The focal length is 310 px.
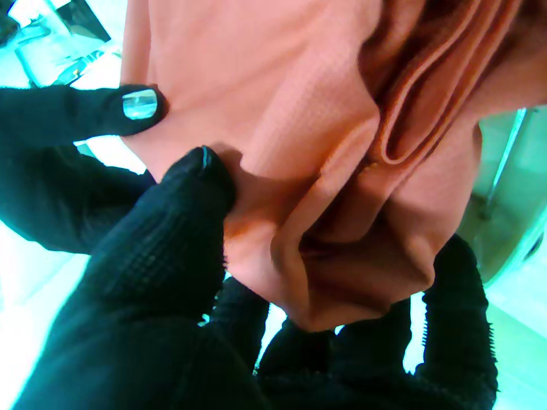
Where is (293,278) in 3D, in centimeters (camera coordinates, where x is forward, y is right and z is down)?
(9.6, 0.6, 2.3)

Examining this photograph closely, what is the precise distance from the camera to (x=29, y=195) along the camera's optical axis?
0.476ft

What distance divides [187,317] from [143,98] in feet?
0.355

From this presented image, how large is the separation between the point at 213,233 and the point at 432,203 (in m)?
0.063

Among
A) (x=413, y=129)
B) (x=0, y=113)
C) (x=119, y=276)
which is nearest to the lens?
(x=119, y=276)

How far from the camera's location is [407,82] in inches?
3.11

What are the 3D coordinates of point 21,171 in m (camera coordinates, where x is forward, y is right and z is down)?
(0.139, -0.116, -0.015)

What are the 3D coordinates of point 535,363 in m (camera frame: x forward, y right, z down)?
(0.262, 0.221, 0.134)

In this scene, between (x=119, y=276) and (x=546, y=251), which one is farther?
(x=546, y=251)

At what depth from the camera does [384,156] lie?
8.4cm

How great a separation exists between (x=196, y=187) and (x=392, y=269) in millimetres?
66

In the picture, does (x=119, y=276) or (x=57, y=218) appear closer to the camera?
(x=119, y=276)

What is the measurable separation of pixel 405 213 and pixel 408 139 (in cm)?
2.3

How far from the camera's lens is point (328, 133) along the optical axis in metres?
0.086

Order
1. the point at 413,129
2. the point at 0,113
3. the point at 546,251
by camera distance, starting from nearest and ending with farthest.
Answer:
1. the point at 413,129
2. the point at 0,113
3. the point at 546,251

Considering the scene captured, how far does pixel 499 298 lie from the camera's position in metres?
0.278

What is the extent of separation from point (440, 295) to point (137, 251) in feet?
0.330

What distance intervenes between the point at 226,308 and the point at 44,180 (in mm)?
110

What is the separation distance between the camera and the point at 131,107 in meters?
0.136

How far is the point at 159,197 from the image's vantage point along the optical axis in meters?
0.075

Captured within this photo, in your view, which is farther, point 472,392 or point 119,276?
point 472,392

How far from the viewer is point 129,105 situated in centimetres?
13.6

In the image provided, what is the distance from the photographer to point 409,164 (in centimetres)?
8.5
